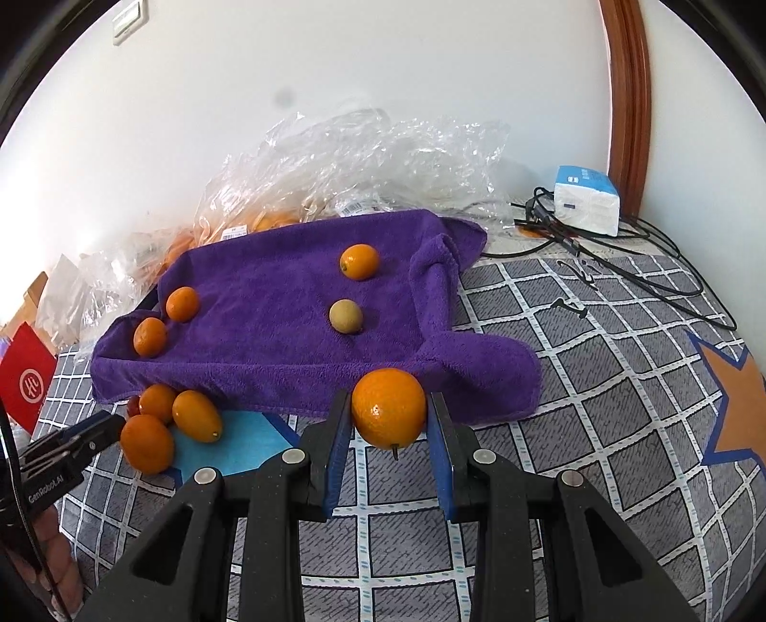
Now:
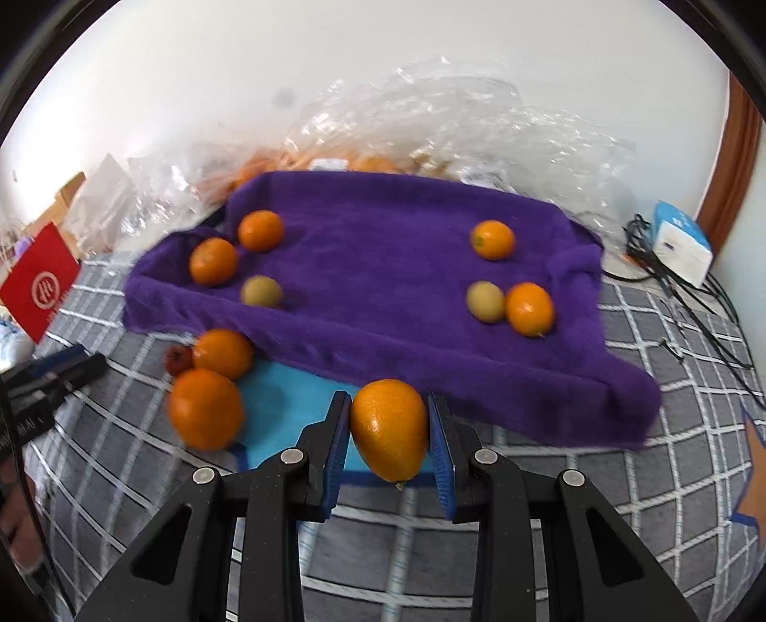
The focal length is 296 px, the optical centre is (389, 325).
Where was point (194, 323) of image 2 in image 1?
[140, 387]
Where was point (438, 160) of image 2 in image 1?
[319, 202]
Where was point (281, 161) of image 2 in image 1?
[200, 237]
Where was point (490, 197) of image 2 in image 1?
[360, 222]
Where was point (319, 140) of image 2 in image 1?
[225, 211]
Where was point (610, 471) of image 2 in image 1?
[490, 446]
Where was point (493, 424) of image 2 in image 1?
hidden
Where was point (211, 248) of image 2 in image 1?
[144, 326]
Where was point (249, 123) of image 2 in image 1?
[171, 208]
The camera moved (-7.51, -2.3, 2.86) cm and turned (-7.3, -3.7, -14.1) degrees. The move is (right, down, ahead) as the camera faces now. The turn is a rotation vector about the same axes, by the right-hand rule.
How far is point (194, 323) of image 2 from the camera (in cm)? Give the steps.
Same point in image 1: (140, 387)
Lens distortion: too large to triangulate
Estimated depth ≈ 16.8 cm
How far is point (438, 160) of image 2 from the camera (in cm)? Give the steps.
Same point in image 1: (319, 202)
Lens distortion: too large to triangulate
Estimated depth ≈ 28.9 cm
